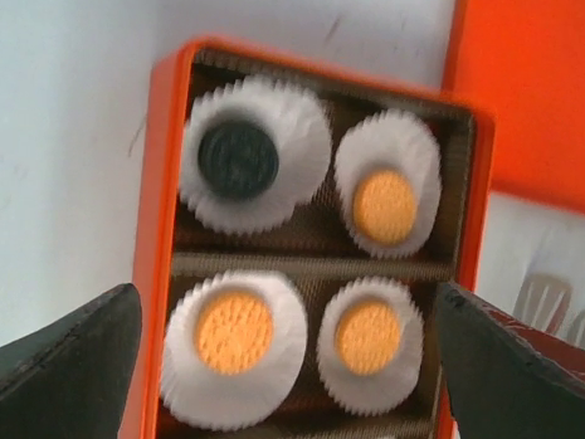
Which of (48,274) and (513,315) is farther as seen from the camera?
(513,315)

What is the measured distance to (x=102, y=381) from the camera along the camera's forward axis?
0.117 metres

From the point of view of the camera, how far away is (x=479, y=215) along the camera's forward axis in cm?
34.0

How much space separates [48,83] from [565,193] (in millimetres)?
405

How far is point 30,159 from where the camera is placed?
26.6 centimetres

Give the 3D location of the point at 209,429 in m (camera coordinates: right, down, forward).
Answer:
(-0.047, 0.120, 0.305)

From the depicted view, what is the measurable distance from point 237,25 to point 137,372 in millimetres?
197

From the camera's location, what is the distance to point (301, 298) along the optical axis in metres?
0.333

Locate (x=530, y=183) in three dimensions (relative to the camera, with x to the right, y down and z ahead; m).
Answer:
(0.193, -0.030, 0.439)

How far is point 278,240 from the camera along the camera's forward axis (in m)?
0.321

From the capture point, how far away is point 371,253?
346 mm

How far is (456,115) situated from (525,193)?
13.6cm

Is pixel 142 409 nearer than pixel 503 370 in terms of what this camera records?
No

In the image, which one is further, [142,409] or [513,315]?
[513,315]

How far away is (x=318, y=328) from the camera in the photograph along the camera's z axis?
0.342 m

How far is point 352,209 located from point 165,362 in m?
0.146

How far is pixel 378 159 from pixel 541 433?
27.5cm

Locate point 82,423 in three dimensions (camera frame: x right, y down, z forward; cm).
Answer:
(-4.2, 4.0, 10.6)

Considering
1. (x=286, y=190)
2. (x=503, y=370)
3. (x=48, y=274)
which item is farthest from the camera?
(x=286, y=190)

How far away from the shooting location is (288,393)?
0.334 meters

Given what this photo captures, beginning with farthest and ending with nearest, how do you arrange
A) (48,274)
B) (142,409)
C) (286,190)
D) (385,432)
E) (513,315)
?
(513,315) → (385,432) → (286,190) → (48,274) → (142,409)

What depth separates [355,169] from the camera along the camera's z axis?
0.341 metres

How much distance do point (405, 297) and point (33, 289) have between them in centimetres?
22.7
